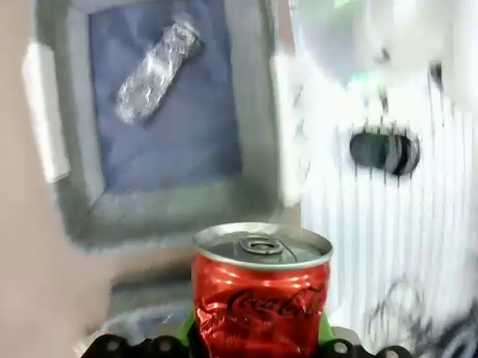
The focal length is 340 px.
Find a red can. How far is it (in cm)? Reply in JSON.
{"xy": [261, 274], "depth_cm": 10.5}
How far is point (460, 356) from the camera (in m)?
0.69
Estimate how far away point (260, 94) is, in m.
0.35
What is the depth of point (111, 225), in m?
0.36
